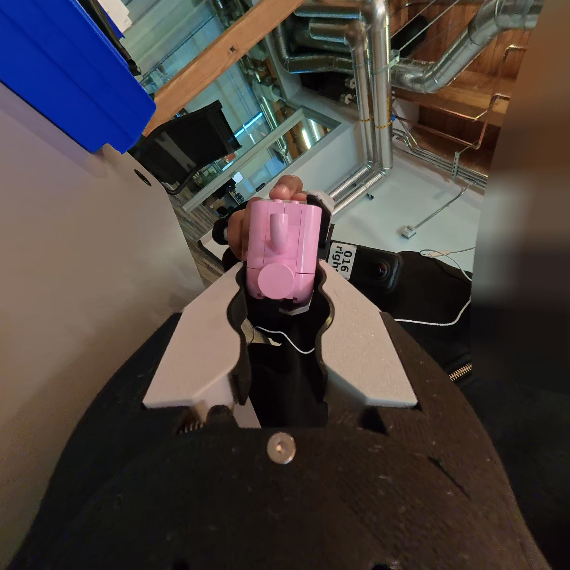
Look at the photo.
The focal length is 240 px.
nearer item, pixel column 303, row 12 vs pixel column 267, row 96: pixel column 303, row 12
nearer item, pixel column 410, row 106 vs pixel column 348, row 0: pixel column 348, row 0
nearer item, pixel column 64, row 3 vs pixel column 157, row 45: pixel column 64, row 3
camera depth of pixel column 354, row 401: 6 cm
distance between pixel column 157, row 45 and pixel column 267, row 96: 206 cm
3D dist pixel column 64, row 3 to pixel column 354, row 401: 38 cm
